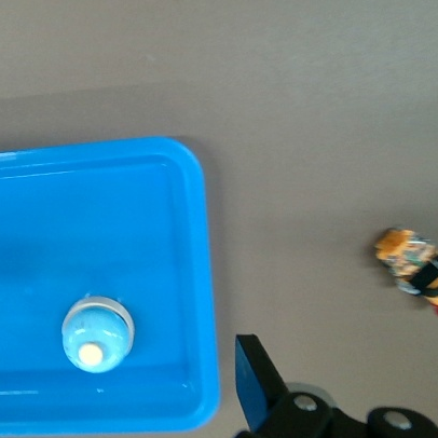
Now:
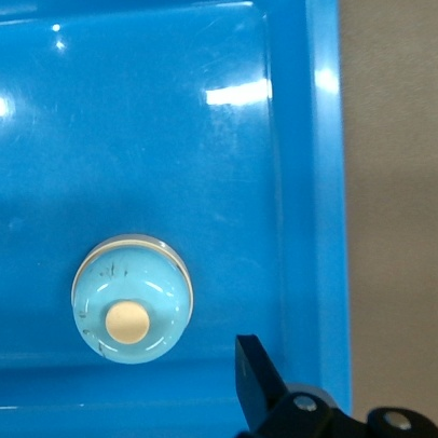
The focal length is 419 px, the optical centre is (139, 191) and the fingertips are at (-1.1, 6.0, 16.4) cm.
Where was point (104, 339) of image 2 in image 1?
[79, 361]
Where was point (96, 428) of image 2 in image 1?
[82, 405]
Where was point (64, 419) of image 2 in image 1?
[62, 399]
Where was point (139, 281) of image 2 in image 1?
[97, 330]
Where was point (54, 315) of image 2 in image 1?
[53, 340]
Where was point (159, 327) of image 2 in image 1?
[109, 355]
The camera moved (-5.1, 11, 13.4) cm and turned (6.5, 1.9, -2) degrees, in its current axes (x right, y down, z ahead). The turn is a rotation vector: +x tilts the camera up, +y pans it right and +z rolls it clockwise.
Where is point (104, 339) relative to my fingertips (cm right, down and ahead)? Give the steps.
In image 1: (79, 361)
Lens distortion: small
Without the rotation = (79, 361) rotated by (-6.5, -1.9, 2) degrees = (54, 418)
Shift in y = 418 - 339 = 79 px
Pixels from centre = 418 - 191 = 227 px
Depth = (focal length · move down - pixels from centre · move ahead) / shift = (419 · 11 - 227 · 13.4) / 79 = (4609 - 3041.8) / 79 = 1567.2 / 79 = 19.8 cm
Right of the camera = (x - centre x) · depth / focal length = (104 - 139) · 19.8 / 419 = -1.7 cm
Down from the camera = (y - centre y) · depth / focal length = (339 - 191) · 19.8 / 419 = 7.0 cm
Offset = (right, down, depth) - fingertips = (-1.7, 7.0, 19.8) - (-1.1, 6.0, 16.4) = (-0.6, 1.0, 3.4) cm
Is that point where the fingertips would close? no
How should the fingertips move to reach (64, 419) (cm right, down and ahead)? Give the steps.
In image 1: (62, 399)
Lens distortion: too large to triangulate
Depth by eye ≈ 23.1 cm
Right of the camera = (x - centre x) · depth / focal length = (64 - 139) · 23.1 / 419 = -4.1 cm
Down from the camera = (y - centre y) · depth / focal length = (419 - 191) · 23.1 / 419 = 12.6 cm
Offset = (right, down, depth) - fingertips = (-4.1, 12.6, 23.1) - (-1.1, 6.0, 16.4) = (-3.0, 6.6, 6.7) cm
Is that point where the fingertips would close? no
